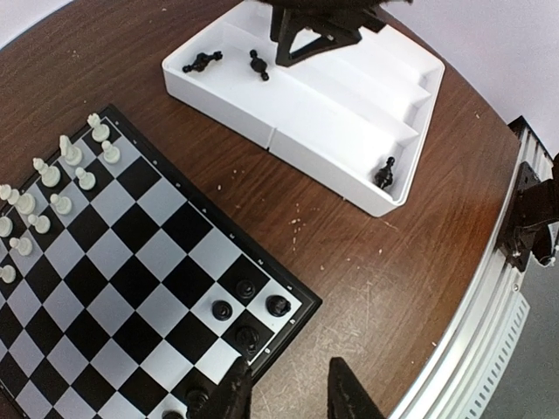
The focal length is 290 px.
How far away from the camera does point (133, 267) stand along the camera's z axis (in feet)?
0.697

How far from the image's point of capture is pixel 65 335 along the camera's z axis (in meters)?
0.182

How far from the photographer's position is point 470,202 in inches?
13.14

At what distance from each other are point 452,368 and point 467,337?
41mm

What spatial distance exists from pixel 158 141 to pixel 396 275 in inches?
10.71

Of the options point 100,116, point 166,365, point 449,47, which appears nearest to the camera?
point 166,365

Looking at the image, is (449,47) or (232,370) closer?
(232,370)

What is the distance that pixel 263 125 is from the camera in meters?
0.253

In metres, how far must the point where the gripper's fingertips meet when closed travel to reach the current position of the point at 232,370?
0.022

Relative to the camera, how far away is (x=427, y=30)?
0.436 metres

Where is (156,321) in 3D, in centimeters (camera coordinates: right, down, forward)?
(-10.2, 8.1, 20.5)

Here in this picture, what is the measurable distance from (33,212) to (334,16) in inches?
11.86

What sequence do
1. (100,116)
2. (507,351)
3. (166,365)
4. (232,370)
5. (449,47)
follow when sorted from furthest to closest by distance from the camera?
(449,47) → (507,351) → (100,116) → (166,365) → (232,370)

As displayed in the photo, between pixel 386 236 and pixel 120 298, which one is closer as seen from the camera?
pixel 120 298

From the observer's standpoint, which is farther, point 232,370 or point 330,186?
point 330,186

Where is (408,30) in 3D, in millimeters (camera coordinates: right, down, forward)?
(217, -336, 425)

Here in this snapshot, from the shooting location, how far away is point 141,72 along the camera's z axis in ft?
0.925

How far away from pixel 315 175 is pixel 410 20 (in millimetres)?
425

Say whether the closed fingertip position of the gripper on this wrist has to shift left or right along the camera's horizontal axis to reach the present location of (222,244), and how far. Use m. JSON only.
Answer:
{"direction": "left", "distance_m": 0.054}

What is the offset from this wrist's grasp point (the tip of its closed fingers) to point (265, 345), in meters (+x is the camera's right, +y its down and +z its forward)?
(-0.018, 0.048, 0.126)

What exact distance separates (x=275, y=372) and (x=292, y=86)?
29.5 centimetres

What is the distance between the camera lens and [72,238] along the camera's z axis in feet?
0.671

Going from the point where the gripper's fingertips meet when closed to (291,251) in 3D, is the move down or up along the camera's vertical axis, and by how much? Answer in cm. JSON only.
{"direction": "up", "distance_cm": 2.3}

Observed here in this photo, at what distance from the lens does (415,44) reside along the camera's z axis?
0.343 metres

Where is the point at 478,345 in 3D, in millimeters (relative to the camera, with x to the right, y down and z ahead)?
(226, 151, 277)

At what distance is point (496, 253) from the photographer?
12.69 inches

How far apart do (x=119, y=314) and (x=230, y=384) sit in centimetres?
17.4
